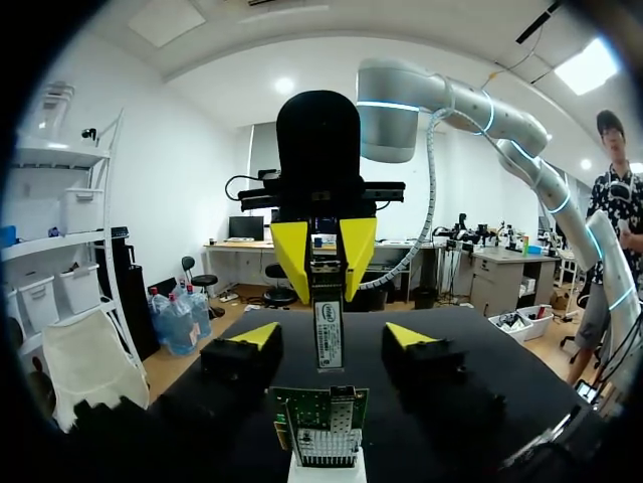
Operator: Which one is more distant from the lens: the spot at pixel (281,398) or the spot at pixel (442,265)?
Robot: spot at pixel (442,265)
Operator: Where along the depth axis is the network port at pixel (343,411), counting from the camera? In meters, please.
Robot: 0.103
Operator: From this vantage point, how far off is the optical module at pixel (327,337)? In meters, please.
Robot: 0.094
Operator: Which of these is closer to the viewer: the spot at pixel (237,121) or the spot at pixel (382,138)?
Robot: spot at pixel (382,138)
